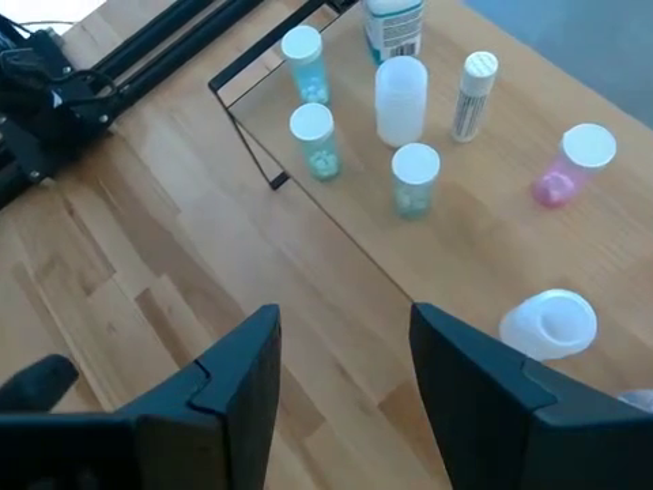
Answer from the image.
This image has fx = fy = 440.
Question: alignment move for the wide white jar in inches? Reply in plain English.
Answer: Slide 4.2 in to the right and 2.2 in down.

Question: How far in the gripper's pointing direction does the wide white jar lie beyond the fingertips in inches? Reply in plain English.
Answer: It's 3.5 in.

